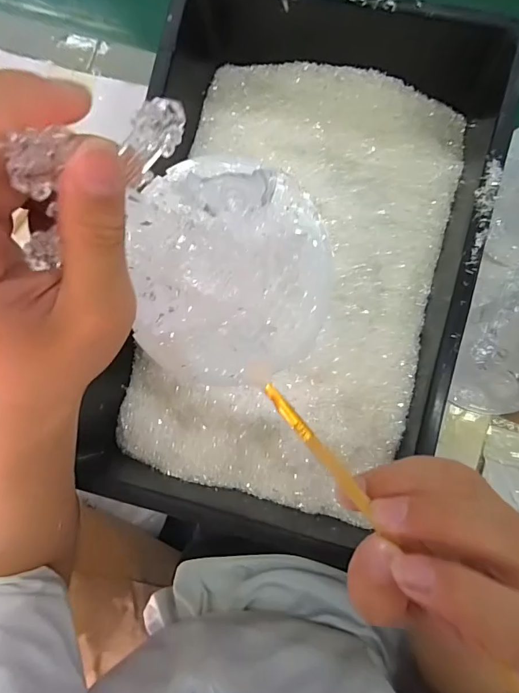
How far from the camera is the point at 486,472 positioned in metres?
0.338

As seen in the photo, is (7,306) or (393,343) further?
(393,343)

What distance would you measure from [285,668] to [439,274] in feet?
1.136

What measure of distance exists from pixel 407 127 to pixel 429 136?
0.070 ft

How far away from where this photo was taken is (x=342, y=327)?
350mm

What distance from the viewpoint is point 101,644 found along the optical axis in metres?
0.696

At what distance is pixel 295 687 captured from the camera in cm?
28.5

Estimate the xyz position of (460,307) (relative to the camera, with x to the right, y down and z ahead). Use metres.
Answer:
(0.141, -0.027, 0.273)

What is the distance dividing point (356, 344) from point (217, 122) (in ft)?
0.790

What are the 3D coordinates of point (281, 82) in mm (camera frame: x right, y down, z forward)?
(22, -241, 384)

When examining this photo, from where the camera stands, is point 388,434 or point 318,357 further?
point 318,357

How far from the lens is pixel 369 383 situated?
1.064ft

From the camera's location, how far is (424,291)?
1.117 ft

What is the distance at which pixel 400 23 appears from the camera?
0.339m

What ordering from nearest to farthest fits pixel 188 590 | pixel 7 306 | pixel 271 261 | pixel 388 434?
pixel 7 306
pixel 271 261
pixel 388 434
pixel 188 590

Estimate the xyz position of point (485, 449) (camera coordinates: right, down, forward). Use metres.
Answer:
(0.203, 0.093, 0.339)

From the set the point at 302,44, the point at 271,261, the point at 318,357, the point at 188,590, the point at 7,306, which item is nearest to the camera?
the point at 7,306

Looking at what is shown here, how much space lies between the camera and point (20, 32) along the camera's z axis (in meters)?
0.465

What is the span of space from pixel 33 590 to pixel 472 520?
316 mm

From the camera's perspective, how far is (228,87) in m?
0.396

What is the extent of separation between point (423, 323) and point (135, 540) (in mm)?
733

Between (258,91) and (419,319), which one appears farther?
(258,91)

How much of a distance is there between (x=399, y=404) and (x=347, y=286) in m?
0.118
